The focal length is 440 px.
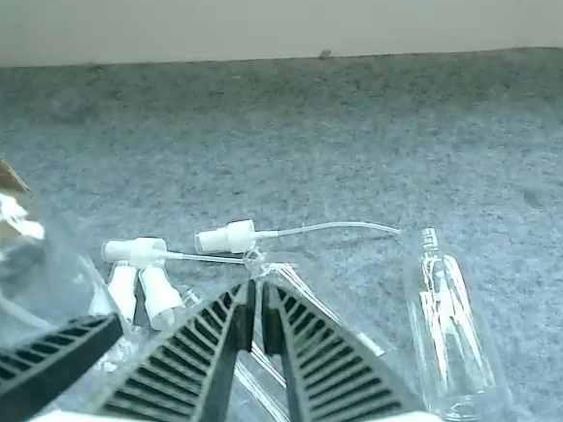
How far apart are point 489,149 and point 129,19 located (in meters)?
0.38

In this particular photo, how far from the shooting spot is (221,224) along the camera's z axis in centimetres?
33.4

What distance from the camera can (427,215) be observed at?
1.066 ft

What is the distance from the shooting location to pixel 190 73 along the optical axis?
18.97 inches

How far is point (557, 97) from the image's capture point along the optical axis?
0.41 m

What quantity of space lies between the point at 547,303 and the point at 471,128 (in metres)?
0.17

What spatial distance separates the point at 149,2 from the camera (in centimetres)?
45.4

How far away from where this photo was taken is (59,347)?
123 millimetres

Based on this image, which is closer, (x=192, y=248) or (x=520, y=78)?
(x=192, y=248)

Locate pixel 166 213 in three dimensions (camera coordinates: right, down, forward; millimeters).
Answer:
(-91, 2, 346)

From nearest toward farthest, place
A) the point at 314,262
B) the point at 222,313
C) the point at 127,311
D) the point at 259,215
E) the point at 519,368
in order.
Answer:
the point at 222,313
the point at 519,368
the point at 127,311
the point at 314,262
the point at 259,215

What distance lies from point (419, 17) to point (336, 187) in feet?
0.74

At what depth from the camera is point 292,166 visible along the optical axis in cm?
37.1

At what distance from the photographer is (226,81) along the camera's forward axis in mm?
466

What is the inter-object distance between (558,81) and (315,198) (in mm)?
281

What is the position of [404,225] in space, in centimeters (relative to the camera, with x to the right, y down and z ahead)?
(9.1, 1.1, 32.1)

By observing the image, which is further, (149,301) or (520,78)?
(520,78)

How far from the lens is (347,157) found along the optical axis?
1.227 ft

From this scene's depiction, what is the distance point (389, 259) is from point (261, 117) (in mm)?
194

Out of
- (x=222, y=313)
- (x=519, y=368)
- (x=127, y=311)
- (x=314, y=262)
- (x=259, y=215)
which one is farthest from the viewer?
(x=259, y=215)

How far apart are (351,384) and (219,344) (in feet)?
0.10

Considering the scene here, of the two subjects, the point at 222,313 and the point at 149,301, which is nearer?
the point at 222,313

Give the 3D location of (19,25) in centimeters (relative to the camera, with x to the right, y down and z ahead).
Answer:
(-28.6, -20.3, 48.2)
